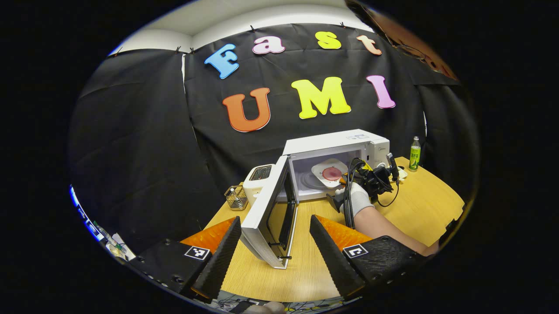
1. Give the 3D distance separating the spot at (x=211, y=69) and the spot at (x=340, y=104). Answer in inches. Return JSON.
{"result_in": 36.3}
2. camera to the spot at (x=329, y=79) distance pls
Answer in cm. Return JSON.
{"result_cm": 70.4}
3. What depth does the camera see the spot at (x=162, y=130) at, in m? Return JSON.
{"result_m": 0.607}
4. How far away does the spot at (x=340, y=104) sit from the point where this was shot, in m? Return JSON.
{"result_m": 0.749}
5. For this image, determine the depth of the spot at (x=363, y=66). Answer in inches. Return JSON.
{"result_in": 24.4}
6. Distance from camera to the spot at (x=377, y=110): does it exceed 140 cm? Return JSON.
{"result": false}
